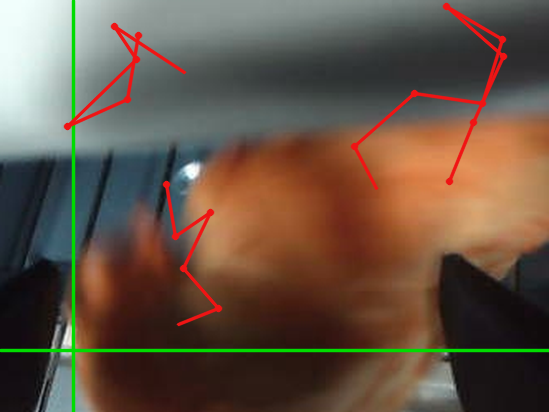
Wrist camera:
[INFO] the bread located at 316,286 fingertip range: 1.3 cm
